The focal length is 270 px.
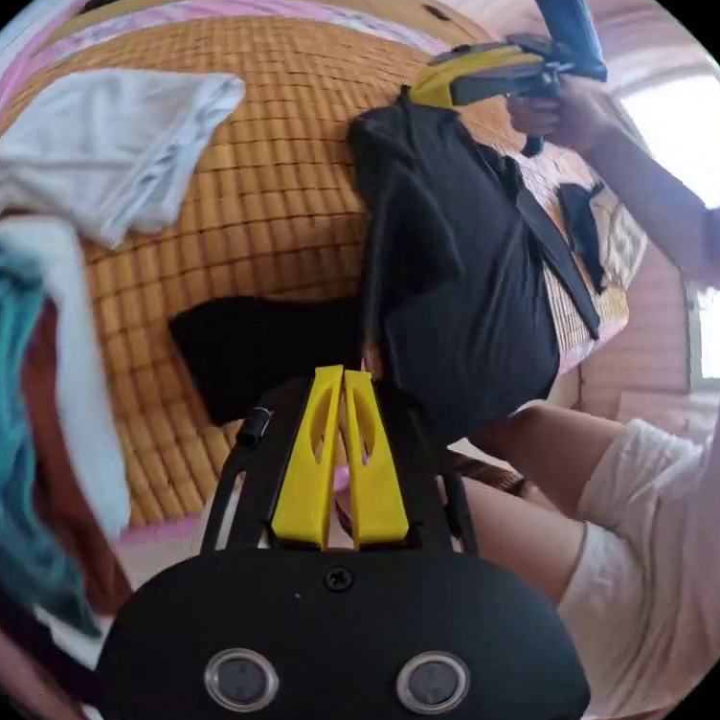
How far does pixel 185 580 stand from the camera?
3.9 centimetres

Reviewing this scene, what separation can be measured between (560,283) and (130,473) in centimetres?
93.2

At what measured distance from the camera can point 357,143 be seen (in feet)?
1.01

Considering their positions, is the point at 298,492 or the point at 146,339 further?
the point at 146,339

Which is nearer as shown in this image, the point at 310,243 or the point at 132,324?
the point at 132,324

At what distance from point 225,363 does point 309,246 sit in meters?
0.16

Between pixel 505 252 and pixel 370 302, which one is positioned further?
pixel 505 252

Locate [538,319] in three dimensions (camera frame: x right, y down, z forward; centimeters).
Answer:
(39.1, -9.1, 51.7)

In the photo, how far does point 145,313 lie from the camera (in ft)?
0.73

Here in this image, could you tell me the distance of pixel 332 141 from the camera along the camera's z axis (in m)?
0.32

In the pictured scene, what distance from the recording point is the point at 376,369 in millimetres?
335

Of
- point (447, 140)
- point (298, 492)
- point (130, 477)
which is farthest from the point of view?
point (447, 140)

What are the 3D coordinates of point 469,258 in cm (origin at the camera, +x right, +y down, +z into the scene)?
(18.2, -16.7, 41.1)

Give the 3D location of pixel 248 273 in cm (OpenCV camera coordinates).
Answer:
(-12.0, -9.5, 27.0)

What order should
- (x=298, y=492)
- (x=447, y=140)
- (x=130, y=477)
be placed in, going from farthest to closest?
(x=447, y=140)
(x=130, y=477)
(x=298, y=492)

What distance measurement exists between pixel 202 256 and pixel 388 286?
0.22 metres

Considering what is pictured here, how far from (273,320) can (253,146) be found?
237 millimetres

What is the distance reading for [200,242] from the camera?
24.6 cm

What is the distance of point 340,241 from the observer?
12.47 inches

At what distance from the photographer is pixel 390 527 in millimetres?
61

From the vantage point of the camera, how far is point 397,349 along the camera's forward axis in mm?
343

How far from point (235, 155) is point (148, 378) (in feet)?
0.93

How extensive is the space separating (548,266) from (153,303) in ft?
2.58
